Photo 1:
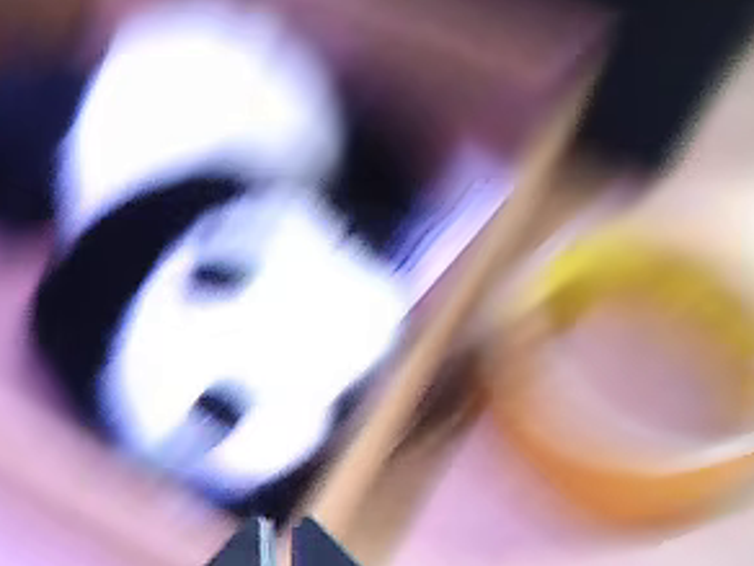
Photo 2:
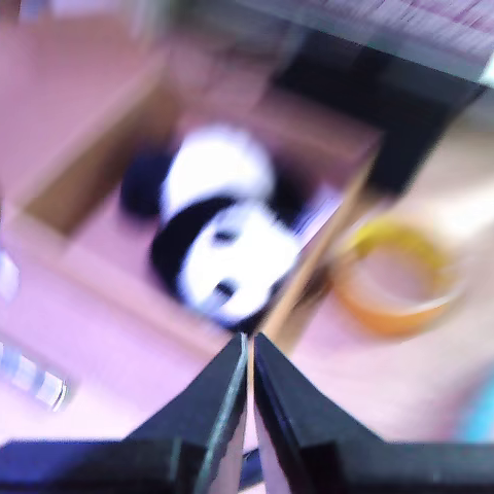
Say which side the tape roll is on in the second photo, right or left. right
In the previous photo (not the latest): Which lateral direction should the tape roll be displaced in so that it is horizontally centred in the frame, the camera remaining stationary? left
